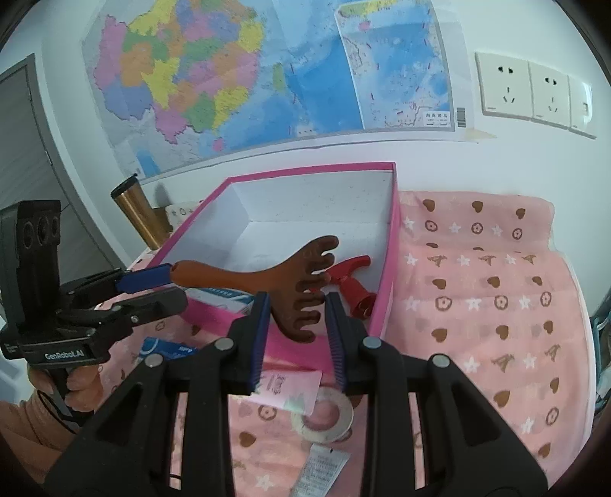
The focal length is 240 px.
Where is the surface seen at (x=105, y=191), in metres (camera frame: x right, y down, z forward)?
(-0.910, -0.229, 0.830)

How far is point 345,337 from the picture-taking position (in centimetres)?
8.2

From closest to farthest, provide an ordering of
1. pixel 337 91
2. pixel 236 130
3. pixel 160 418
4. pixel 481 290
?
pixel 160 418 → pixel 481 290 → pixel 337 91 → pixel 236 130

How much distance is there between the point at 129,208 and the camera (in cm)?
46.0

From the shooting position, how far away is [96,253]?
3.512ft

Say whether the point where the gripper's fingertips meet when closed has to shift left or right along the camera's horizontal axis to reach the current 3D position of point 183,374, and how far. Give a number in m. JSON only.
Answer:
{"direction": "left", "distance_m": 0.039}

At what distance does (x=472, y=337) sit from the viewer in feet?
0.587

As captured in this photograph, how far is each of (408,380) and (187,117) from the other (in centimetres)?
51.3

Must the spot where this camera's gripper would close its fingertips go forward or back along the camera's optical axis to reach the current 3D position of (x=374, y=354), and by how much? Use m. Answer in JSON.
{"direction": "back", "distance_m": 0.060}

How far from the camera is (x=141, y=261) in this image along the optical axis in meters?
0.503

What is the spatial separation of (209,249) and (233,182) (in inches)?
5.11

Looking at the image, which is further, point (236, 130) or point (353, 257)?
point (236, 130)

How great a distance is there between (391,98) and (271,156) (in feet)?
0.729

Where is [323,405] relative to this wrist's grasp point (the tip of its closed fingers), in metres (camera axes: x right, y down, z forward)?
(0.025, 0.124, 0.057)

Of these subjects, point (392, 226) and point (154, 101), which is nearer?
point (392, 226)

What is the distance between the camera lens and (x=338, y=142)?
326 millimetres

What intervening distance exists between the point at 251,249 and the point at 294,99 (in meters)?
0.256

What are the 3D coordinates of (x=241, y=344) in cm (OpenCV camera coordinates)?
(-2.0, 3.8, 7.8)

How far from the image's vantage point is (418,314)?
0.226m

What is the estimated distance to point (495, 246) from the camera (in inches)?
10.19

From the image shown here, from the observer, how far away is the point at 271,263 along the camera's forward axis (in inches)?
14.26

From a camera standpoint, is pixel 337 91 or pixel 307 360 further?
pixel 337 91

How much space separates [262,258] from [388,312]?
22.4 centimetres

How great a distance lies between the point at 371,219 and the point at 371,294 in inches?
6.17

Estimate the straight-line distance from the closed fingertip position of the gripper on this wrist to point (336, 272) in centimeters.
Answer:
17.0

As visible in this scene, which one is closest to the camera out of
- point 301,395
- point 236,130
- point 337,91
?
point 301,395

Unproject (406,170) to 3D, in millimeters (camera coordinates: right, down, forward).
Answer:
(162, -102, 309)
